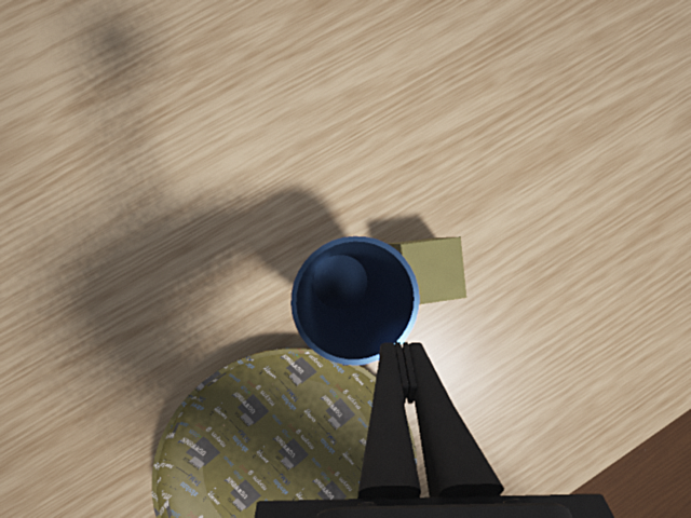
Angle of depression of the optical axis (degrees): 83 degrees
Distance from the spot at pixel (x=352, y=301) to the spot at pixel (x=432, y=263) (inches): 3 inches
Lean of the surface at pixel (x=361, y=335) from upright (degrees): 7 degrees
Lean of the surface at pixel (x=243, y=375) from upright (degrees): 65 degrees
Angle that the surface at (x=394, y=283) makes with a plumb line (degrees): 7 degrees
